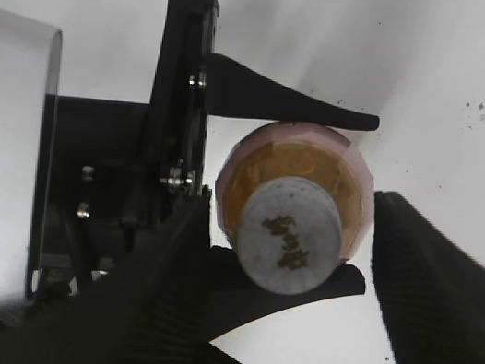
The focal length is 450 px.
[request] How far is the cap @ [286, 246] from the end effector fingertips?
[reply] The fingertips are 0.5 centimeters from the cap @ [286, 246].
